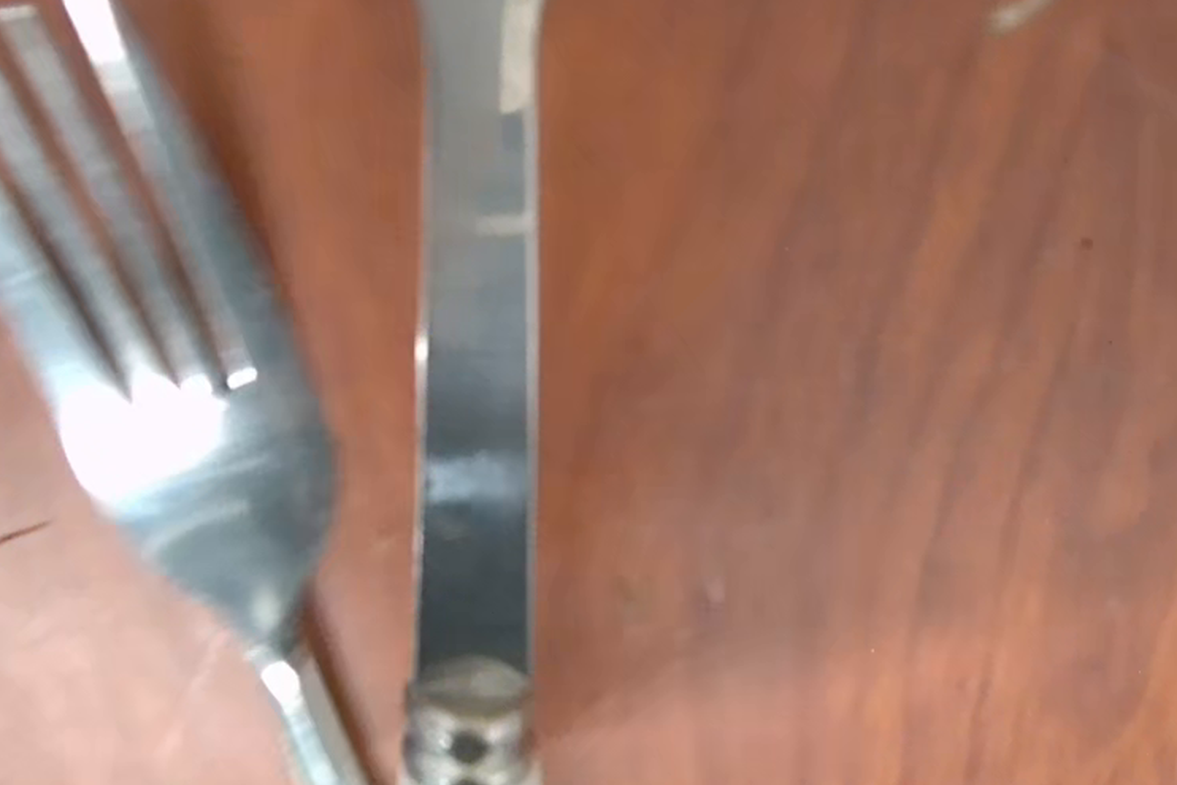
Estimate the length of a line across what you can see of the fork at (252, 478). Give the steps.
Actual size ≈ 2.1 cm
Endpoints: (131, 540), (330, 439)
Size in pixels = √((330 - 131)² + (540 - 439)²) = 223 px
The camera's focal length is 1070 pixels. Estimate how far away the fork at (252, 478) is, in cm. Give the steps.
Distance = focal length · actual size / size in pixels = 1070 · 2.1 / 223 = 10.1 cm
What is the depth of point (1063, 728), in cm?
11.6
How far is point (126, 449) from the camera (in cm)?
9.9
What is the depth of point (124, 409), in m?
0.10
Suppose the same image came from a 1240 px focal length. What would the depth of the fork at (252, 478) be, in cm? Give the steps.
Distance = focal length · actual size / size in pixels = 1240 · 2.1 / 223 = 11.7 cm
